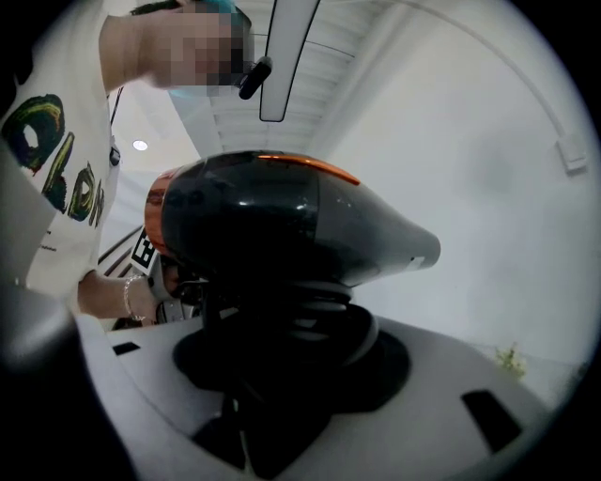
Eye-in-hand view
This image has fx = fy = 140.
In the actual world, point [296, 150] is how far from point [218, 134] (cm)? 99.9 centimetres
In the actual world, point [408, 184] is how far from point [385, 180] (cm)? 15.9 centimetres
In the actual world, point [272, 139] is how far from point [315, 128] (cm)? 51.5 centimetres
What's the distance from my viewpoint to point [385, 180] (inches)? 27.9 inches
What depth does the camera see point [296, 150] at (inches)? 69.3 inches
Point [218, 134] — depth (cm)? 120.3 centimetres
